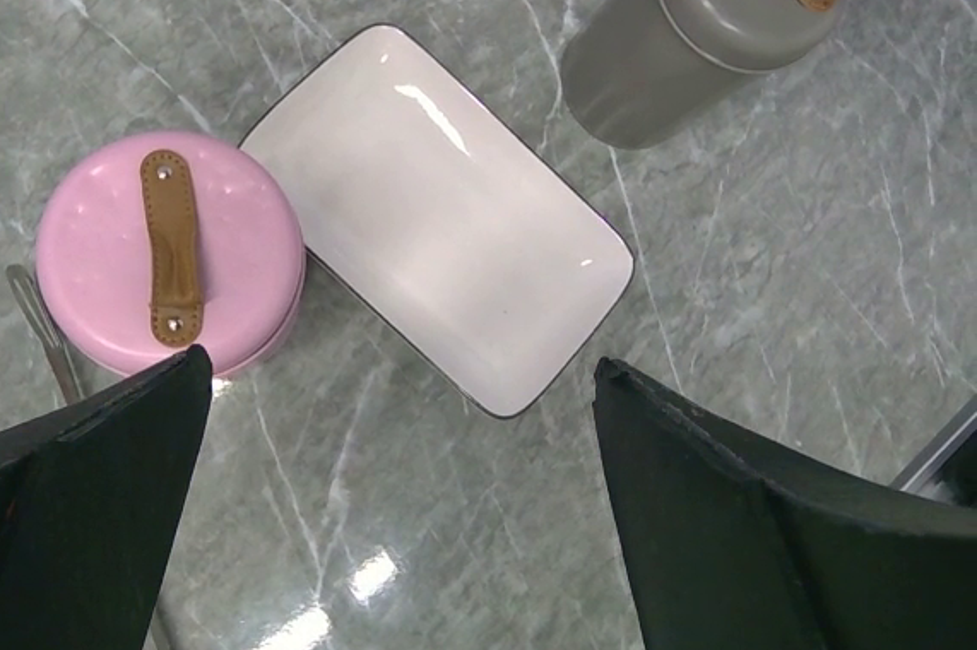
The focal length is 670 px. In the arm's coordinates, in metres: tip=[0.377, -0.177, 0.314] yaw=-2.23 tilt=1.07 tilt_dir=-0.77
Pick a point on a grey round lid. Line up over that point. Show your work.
Grey round lid: pixel (734, 7)
Spot straight below the gripper: (331, 394)
Gap right in the picture ≈ 0.190 m
Gap up in the picture ≈ 0.195 m
Picture right, in the arm's axes = (cos(yaw), sin(yaw)) = (cos(-2.23), sin(-2.23)) = (-0.612, -0.790)
Picture up, in the arm's axes = (-sin(yaw), cos(yaw)) = (0.790, -0.612)
Move = gap right × picture right + gap up × picture up = 0.190 × (-0.612, -0.790) + 0.195 × (0.790, -0.612) = (0.038, -0.269) m
Goal = tip + move = (0.377, -0.177) + (0.038, -0.269) = (0.415, -0.446) m
Distance to move = √(0.038² + (-0.269)²) = 0.272 m
Already lined up (within 0.02 m)? 0.272 ≥ 0.02, so no
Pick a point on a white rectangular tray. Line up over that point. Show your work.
White rectangular tray: pixel (420, 199)
Spot straight below the gripper: (331, 394)
Gap right in the picture ≈ 0.054 m
Gap up in the picture ≈ 0.130 m
Picture right, in the arm's axes = (cos(yaw), sin(yaw)) = (cos(-2.23), sin(-2.23)) = (-0.612, -0.790)
Picture up, in the arm's axes = (-sin(yaw), cos(yaw)) = (0.790, -0.612)
Move = gap right × picture right + gap up × picture up = 0.054 × (-0.612, -0.790) + 0.130 × (0.790, -0.612) = (0.070, -0.122) m
Goal = tip + move = (0.377, -0.177) + (0.070, -0.122) = (0.447, -0.299) m
Distance to move = √(0.070² + (-0.122)²) = 0.141 m
Already lined up (within 0.02 m)? 0.141 ≥ 0.02, so no
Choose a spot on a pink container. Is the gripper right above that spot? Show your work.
Pink container: pixel (93, 255)
Spot straight below the gripper: (331, 394)
Gap right in the picture ≈ -0.105 m
Gap up in the picture ≈ 0.050 m
Picture right, in the arm's axes = (cos(yaw), sin(yaw)) = (cos(-2.23), sin(-2.23)) = (-0.612, -0.790)
Picture up, in the arm's axes = (-sin(yaw), cos(yaw)) = (0.790, -0.612)
Move = gap right × picture right + gap up × picture up = -0.105 × (-0.612, -0.790) + 0.050 × (0.790, -0.612) = (0.104, 0.052) m
Goal = tip + move = (0.377, -0.177) + (0.104, 0.052) = (0.481, -0.125) m
Distance to move = √(0.104² + 0.052²) = 0.116 m
Lined up (within 0.02 m)? 0.116 ≥ 0.02, so no
